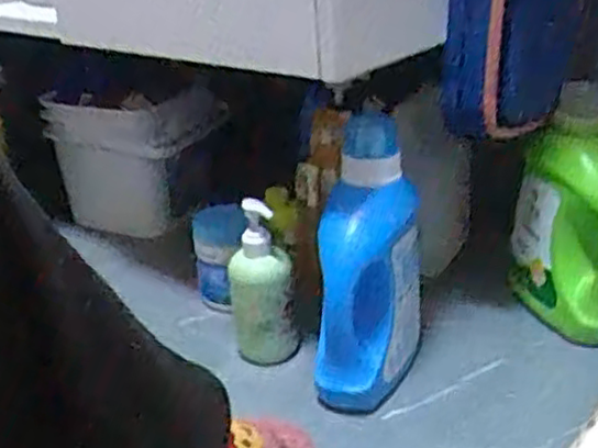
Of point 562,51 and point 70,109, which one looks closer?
point 562,51

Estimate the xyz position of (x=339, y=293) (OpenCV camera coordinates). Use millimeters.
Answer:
(40, 69, 789)

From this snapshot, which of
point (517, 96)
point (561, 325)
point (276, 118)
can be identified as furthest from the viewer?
point (276, 118)

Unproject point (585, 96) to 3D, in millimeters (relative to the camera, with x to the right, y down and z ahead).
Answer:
(302, -135, 832)

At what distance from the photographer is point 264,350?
2.903 ft

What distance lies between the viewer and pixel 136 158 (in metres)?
1.086

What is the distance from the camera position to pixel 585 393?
0.810 meters

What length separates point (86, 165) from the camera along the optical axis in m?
1.101

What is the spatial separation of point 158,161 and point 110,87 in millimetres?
172

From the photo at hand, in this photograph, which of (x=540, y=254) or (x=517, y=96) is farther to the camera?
(x=540, y=254)

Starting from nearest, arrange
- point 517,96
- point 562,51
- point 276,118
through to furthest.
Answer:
point 562,51
point 517,96
point 276,118

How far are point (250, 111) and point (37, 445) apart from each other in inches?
24.63

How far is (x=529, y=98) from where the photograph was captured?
825mm

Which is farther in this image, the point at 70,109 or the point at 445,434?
the point at 70,109

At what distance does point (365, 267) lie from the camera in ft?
2.550

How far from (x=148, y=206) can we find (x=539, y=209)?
19.85 inches

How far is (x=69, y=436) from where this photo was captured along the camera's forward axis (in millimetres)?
496

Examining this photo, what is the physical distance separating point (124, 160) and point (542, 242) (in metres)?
0.559

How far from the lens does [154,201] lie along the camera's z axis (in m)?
1.067

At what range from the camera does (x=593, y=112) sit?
0.853 m

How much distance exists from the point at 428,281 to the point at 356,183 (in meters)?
0.251

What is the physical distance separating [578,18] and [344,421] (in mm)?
454

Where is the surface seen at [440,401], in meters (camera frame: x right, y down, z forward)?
(0.145, 0.182, 0.811)
